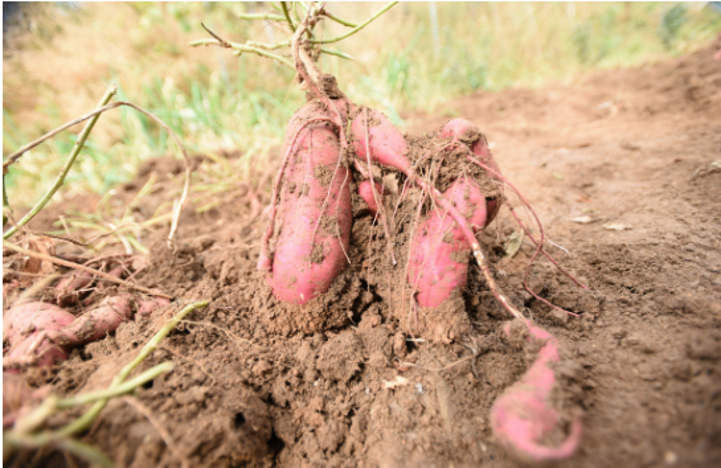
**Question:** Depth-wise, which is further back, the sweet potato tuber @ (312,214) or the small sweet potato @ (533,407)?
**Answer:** the sweet potato tuber

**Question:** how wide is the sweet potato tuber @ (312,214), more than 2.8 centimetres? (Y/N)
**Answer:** Y

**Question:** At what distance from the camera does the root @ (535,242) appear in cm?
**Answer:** 39.1 centimetres

